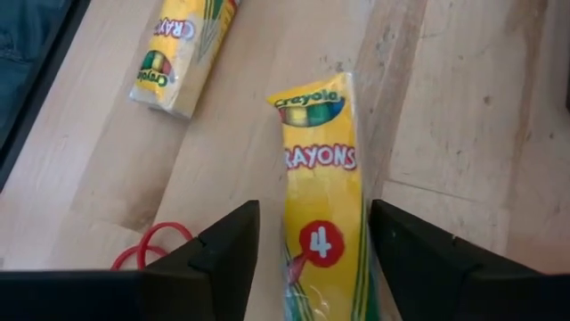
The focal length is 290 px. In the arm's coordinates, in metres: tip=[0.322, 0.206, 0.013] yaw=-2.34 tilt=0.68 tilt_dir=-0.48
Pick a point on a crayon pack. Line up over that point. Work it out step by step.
Crayon pack: pixel (323, 205)
Going straight down, the gripper lands at: (314, 210)
Offset right in the picture ≈ 0.004 m
Offset up in the picture ≈ 0.000 m
Picture right, in the arm's axes = (cos(yaw), sin(yaw)) = (cos(-2.34), sin(-2.34)) = (-0.696, -0.718)
Picture up, in the arm's axes = (-sin(yaw), cos(yaw)) = (0.718, -0.696)
Move = offset right × picture right + offset up × picture up = 0.004 × (-0.696, -0.718) + 0.000 × (0.718, -0.696) = (-0.003, -0.003) m
Target = tip + move = (0.322, 0.206) + (-0.003, -0.003) = (0.319, 0.203) m
Distance to move = √((-0.003)² + (-0.003)²) = 0.004 m
Lined up already (within 0.02 m)? 0.004 < 0.02, so yes
